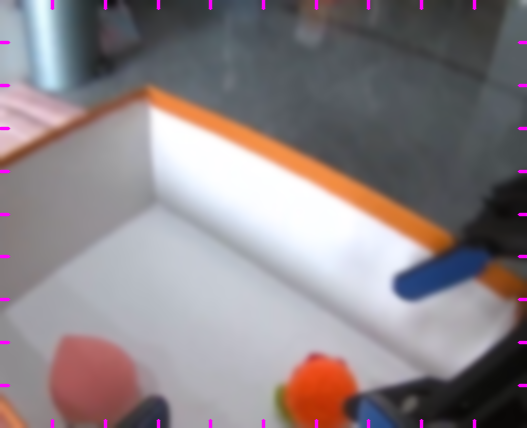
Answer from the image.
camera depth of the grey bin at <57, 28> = 136 centimeters.
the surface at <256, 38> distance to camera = 194 centimeters.
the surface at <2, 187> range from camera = 28 centimeters.
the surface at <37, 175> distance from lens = 30 centimeters.
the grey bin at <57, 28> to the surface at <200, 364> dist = 141 centimeters.
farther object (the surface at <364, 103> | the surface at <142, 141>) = The surface at <364, 103>.
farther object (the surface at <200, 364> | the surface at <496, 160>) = The surface at <496, 160>.
